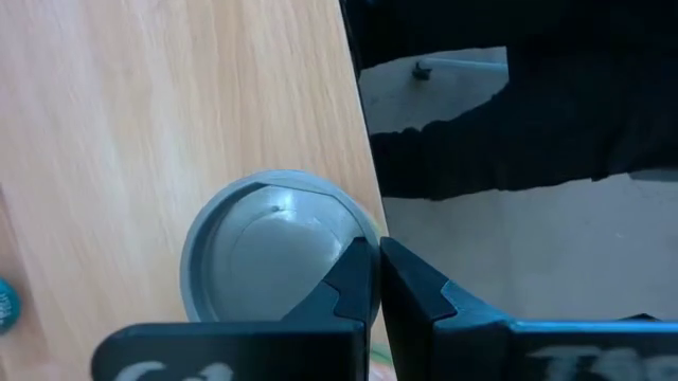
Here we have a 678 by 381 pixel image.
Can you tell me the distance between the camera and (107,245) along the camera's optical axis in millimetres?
175

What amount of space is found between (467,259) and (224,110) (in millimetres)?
1098

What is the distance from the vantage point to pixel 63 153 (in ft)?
0.563

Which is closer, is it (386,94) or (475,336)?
(475,336)

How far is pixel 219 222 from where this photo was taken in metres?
0.112

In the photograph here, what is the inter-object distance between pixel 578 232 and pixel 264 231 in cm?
134.2

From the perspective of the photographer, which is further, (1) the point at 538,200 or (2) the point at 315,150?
(1) the point at 538,200

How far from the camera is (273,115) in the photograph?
181 millimetres

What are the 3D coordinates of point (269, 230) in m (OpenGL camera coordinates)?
(-0.024, -0.012, -0.112)

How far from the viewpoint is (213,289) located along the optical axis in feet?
0.372

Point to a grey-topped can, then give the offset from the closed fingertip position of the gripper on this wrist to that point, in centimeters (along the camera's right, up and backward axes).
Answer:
[269, 254], offset (-3.4, -0.1, -0.2)

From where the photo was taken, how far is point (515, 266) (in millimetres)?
1149

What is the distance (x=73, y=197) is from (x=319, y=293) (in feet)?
0.556

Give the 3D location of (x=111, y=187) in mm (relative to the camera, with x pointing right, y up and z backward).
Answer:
(-118, 3, -174)

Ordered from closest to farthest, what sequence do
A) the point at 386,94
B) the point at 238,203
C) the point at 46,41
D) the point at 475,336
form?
the point at 475,336 → the point at 238,203 → the point at 46,41 → the point at 386,94

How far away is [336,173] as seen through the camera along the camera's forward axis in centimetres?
18.6

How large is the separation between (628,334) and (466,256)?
1177 millimetres

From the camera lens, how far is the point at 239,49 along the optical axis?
17.9 centimetres
